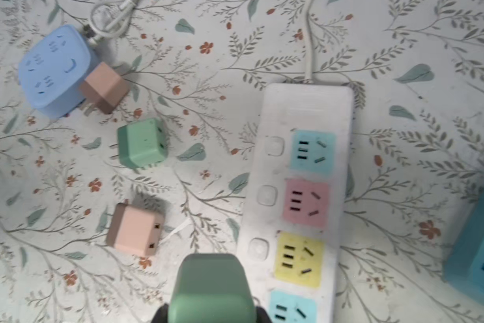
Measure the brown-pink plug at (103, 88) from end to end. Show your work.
Real span: about 4.4 cm
Opposite edges: (91, 103), (117, 73)
Apparent span = sqrt((117 - 91)^2 + (103 - 73)^2) = 40 px
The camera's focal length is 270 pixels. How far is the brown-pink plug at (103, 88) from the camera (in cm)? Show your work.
Distance from the camera = focal length * real span / apparent span = 270 * 4.4 / 40 = 29.7 cm
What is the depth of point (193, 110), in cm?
30.1
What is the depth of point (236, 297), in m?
0.08
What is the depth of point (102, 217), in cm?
29.5
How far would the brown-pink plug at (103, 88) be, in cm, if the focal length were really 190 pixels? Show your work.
Distance from the camera = focal length * real span / apparent span = 190 * 4.4 / 40 = 20.9 cm
